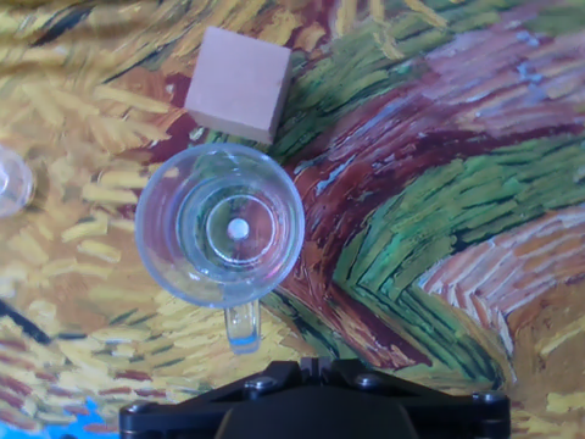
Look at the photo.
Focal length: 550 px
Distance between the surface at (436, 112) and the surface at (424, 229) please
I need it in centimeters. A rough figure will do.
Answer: 9
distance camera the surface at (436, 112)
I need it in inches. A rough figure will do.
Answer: 17
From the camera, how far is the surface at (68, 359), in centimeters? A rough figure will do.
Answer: 43
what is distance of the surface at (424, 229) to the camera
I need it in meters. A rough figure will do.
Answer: 0.43
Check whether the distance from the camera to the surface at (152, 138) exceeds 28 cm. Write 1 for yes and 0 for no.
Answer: 1
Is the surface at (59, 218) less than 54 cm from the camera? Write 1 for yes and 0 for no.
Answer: 1
